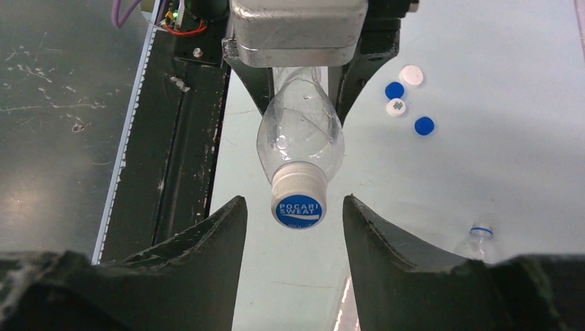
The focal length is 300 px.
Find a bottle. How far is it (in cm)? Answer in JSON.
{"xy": [299, 141], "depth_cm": 17.7}
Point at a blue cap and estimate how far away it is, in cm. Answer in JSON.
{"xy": [394, 89], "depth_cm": 50.7}
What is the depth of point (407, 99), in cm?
51.2
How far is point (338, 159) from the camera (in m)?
0.19
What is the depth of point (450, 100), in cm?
52.7
